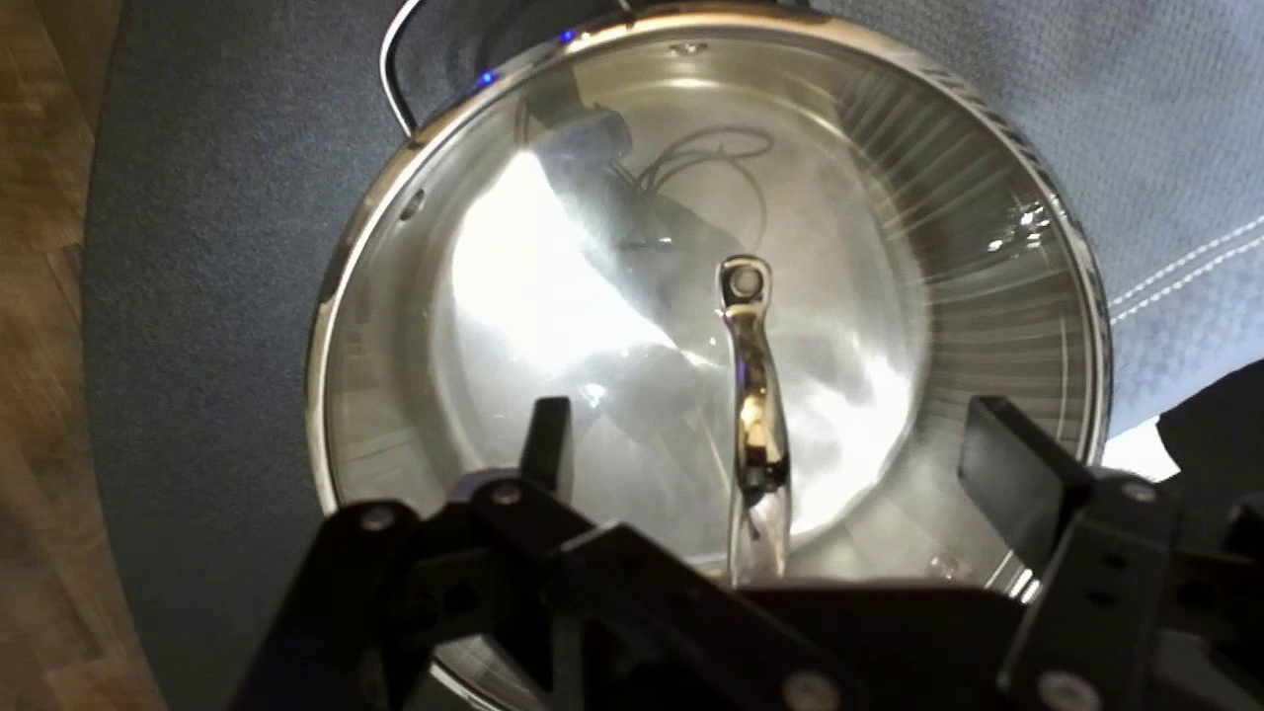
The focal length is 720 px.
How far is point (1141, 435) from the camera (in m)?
0.352
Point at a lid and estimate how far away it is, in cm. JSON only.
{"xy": [691, 139], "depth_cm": 28.7}
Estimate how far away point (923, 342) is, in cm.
31.0
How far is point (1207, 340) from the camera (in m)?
0.341
